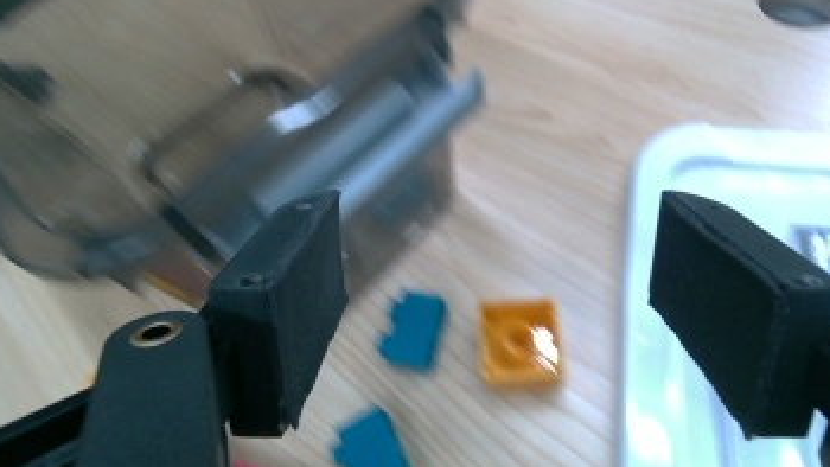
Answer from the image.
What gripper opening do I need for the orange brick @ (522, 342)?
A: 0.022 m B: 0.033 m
B
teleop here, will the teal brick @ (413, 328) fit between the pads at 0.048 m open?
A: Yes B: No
A
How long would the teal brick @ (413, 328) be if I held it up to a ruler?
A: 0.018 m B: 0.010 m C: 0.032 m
C
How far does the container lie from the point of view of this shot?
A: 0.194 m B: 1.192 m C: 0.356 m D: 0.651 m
C
